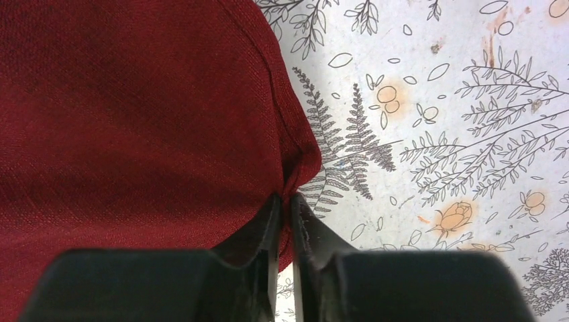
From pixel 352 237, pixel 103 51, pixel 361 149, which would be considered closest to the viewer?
pixel 103 51

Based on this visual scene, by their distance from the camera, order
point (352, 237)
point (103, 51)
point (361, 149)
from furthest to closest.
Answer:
point (352, 237) → point (361, 149) → point (103, 51)

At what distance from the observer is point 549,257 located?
17.7 cm

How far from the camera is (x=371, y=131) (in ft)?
0.457

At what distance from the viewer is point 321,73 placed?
127 millimetres

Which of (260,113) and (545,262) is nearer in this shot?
(260,113)

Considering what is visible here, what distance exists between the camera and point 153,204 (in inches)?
5.45

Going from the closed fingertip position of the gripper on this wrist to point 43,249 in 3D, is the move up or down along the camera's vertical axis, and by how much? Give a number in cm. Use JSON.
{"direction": "down", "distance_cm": 2.6}

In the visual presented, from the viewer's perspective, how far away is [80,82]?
117 mm

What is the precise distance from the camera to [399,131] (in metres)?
0.140

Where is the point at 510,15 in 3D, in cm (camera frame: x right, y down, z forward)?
(9.5, -6.3, 12.2)

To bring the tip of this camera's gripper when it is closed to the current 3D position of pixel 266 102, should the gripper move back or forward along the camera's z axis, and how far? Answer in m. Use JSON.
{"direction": "back", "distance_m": 0.026}

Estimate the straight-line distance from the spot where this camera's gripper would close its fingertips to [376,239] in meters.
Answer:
0.059

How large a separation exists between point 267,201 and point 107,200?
76mm

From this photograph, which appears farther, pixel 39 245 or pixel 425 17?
pixel 39 245

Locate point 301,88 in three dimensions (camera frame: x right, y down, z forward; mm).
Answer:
(6, -34, 129)

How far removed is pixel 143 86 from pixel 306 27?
2.81 inches

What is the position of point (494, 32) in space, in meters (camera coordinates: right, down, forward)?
(0.090, -0.057, 0.124)

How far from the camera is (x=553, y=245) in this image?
174 mm

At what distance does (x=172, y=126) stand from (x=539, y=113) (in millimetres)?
174

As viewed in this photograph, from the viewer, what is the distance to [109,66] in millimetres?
115

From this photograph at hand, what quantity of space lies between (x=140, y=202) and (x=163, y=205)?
0.011 meters

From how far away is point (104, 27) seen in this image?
0.110 m

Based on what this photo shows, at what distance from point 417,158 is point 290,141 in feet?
0.215

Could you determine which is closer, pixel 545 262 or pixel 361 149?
pixel 361 149

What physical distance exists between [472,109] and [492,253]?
0.310 feet

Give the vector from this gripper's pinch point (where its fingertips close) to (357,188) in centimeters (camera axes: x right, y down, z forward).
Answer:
(3.7, -0.6, 0.2)
